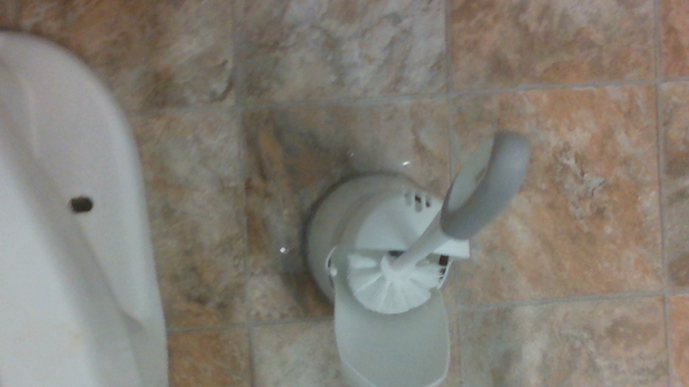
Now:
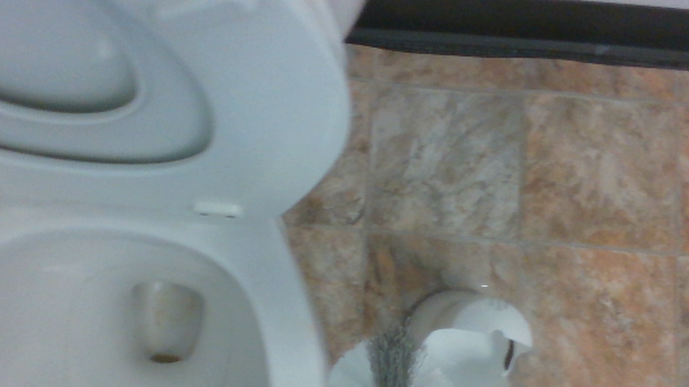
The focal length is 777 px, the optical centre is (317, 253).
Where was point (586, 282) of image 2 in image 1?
[541, 137]
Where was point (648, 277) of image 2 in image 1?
[622, 117]
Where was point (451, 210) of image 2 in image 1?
[355, 61]
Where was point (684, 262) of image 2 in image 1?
[667, 96]
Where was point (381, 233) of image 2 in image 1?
[260, 108]
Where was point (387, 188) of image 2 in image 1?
[259, 40]
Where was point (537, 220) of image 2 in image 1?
[470, 62]
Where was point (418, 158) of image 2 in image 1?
out of view
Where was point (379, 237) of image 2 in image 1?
[259, 114]
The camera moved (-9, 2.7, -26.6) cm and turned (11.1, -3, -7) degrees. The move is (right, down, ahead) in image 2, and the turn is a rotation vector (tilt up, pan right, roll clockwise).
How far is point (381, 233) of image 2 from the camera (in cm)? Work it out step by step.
Match in image 1: (260, 108)
Lens distortion: small
With the camera's turn undone = (260, 108) rotated by (-11.1, 3, 7) degrees = (310, 257)
Shift in x = 310 - 381 = -71 px
Pixels from centre = 310 - 317 = -7 px
Depth = (focal length * move right - pixels from centre * move ahead) / shift = (777 * (-9) - (-7) * (-26.6)) / (-71) = (-6993 - 186.2) / (-71) = -7179.2 / (-71) = 101.1 cm
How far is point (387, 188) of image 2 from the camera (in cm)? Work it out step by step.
Match in image 1: (259, 40)
Lens distortion: small
With the camera's turn undone = (259, 40) rotated by (-11.1, 3, 7) degrees = (318, 193)
Shift in x = 318 - 387 = -69 px
Pixels from centre = 318 - 317 = 1 px
Depth = (focal length * move right - pixels from centre * move ahead) / shift = (777 * (-9) - 1 * (-26.6)) / (-69) = (-6993 - (-26.6)) / (-69) = -6966.4 / (-69) = 101.0 cm
